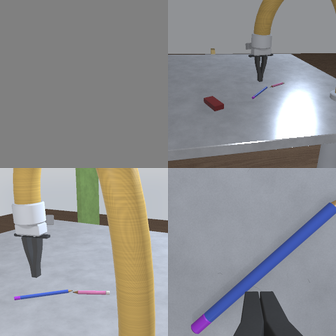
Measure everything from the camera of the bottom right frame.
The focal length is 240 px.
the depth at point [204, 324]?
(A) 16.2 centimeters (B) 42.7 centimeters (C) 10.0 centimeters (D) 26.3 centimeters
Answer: A
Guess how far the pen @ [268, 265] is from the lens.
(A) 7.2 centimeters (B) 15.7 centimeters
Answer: B
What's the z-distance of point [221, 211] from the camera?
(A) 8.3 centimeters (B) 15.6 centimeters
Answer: B
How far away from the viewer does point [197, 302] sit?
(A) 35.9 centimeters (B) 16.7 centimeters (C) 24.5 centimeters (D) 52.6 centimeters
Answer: B
